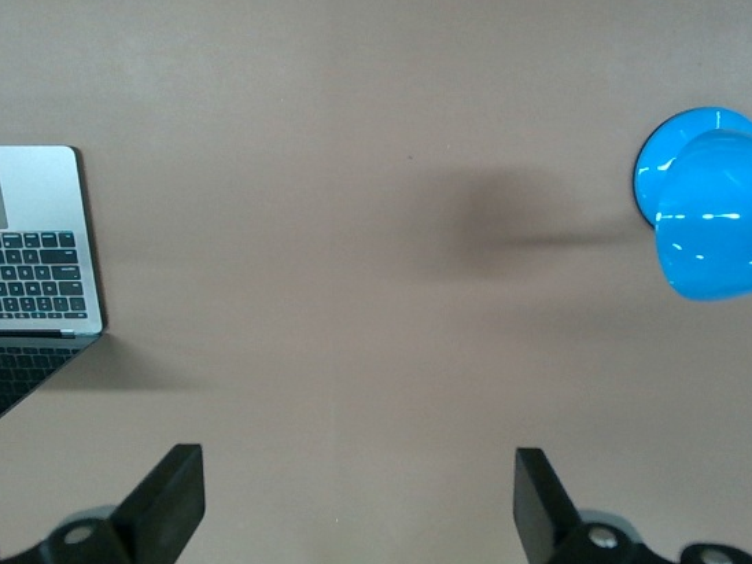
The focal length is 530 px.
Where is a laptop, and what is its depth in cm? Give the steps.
Pixel: (28, 290)
Opposite edges: (30, 146), (30, 393)
Apparent span = 393 - 146 = 247 px
Real span ~ 25.6 cm
Depth = focal length * real span / apparent span = 530 * 25.6 / 247 = 54.9 cm
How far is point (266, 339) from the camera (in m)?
0.617
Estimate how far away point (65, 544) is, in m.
0.101
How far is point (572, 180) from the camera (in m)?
0.574
